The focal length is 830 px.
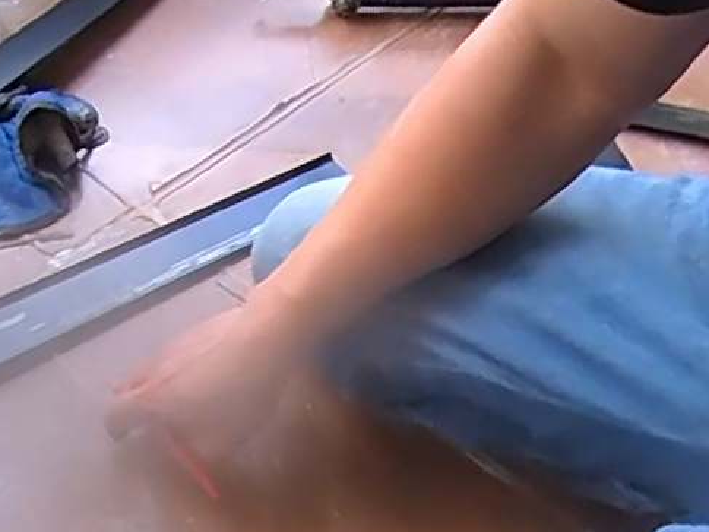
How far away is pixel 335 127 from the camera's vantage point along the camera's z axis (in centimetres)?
89.3

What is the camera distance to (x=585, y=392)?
1.470 feet

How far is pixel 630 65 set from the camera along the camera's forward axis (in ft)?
1.455

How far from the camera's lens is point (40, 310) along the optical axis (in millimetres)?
652

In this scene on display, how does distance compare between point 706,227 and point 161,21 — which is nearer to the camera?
point 706,227

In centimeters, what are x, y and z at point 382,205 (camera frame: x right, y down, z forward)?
(1.4, -3.5, 48.6)

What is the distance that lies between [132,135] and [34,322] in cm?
26.1

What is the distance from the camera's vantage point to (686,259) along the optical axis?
51.1cm

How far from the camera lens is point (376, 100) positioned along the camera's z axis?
92.5 cm

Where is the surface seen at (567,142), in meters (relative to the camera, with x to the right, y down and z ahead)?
(0.112, -0.066, 0.466)

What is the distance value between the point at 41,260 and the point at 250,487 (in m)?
0.279

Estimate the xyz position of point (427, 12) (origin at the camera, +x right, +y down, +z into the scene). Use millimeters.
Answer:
(85, -312, 1050)

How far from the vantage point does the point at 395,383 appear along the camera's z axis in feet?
1.904

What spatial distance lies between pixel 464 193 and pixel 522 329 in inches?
3.22

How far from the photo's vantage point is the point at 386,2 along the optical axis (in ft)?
3.340

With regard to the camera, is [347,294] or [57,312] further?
[57,312]

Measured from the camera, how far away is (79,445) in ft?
2.003

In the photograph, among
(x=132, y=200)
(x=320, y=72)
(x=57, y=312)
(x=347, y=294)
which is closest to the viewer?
(x=347, y=294)

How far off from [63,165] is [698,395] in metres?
0.583

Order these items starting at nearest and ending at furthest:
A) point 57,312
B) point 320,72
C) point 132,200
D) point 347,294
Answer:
point 347,294
point 57,312
point 132,200
point 320,72

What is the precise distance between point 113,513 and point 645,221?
0.407 metres

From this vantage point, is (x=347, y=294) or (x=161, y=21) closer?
(x=347, y=294)

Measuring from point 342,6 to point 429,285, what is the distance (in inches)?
23.24
